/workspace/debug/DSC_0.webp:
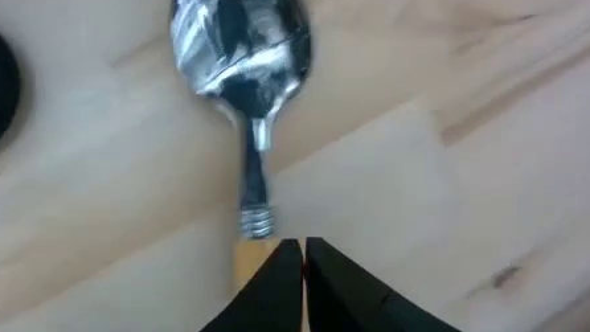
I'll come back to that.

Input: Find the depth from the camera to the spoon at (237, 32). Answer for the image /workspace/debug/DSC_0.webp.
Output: 0.124 meters.
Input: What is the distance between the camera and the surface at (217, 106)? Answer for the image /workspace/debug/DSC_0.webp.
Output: 0.127 meters.
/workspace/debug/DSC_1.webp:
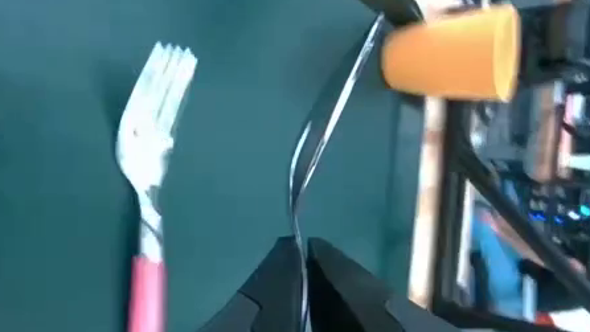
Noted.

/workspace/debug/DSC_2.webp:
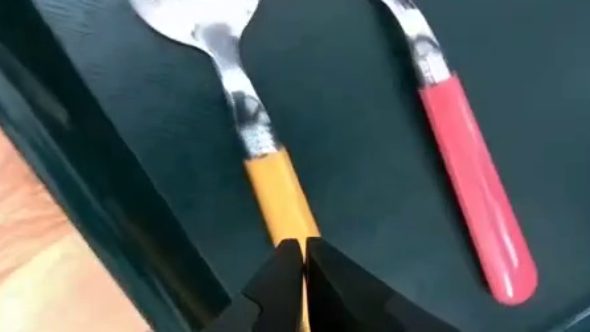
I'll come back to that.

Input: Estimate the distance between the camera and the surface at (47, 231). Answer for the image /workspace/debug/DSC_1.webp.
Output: 0.172 meters.
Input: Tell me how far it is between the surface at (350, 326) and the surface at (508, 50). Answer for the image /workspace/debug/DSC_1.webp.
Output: 0.378 meters.
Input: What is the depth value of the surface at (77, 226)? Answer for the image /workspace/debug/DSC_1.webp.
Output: 0.183 meters.
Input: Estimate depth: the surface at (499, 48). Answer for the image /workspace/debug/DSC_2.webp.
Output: 0.157 meters.
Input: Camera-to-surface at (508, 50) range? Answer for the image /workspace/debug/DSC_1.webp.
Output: 0.381 meters.
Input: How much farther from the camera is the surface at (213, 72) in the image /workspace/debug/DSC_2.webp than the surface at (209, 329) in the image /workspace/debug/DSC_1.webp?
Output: 0.074 meters.
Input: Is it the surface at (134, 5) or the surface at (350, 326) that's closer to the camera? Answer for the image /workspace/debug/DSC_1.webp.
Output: The surface at (350, 326).
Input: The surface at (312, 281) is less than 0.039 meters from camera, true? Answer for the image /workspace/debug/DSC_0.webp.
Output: No.
